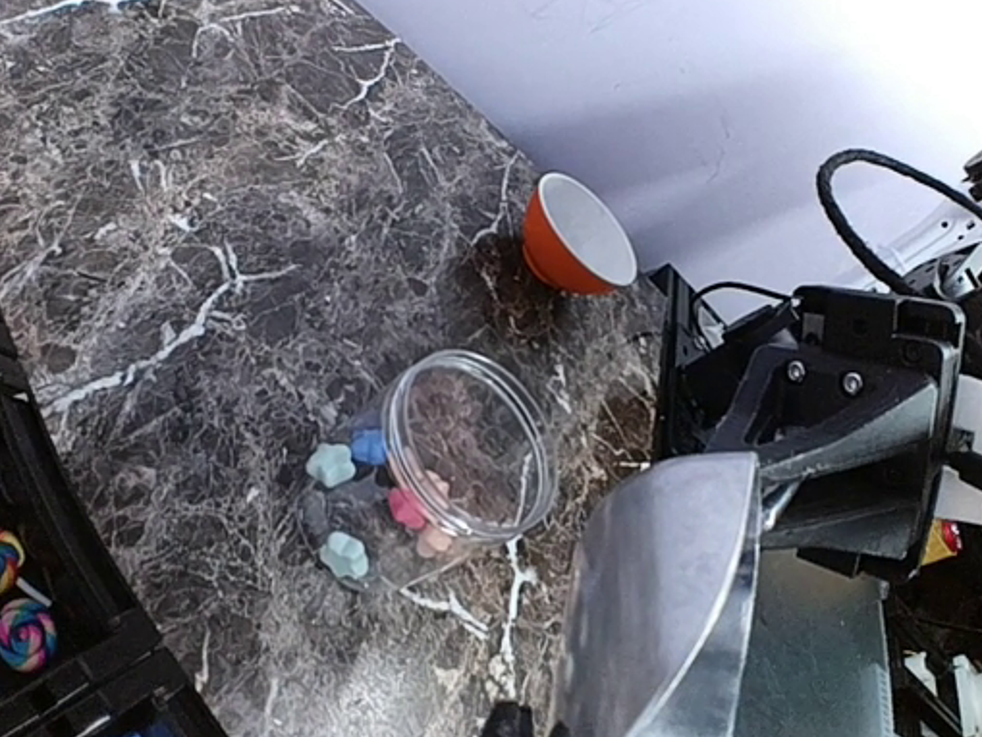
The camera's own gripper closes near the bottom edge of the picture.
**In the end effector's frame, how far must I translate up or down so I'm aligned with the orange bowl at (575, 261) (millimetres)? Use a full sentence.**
The up/down move of the end effector in its own frame that lines it up with the orange bowl at (575, 261) is 40 millimetres down.

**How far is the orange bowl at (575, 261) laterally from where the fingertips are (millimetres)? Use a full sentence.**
The horizontal offset in the image from the tool tip to the orange bowl at (575, 261) is 27 millimetres to the right.

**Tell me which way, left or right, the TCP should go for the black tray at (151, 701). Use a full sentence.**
The black tray at (151, 701) is positioned to the gripper's left.

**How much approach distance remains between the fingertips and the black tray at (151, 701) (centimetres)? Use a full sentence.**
Only counting the approach direction, the black tray at (151, 701) is forward of the fingertip plane by 5 centimetres.

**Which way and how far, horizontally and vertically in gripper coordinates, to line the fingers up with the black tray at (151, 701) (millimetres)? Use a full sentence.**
To line the gripper up with the black tray at (151, 701) in its own frame, it should move 129 millimetres to the left and 82 millimetres down.

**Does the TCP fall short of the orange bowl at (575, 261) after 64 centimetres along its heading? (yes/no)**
no

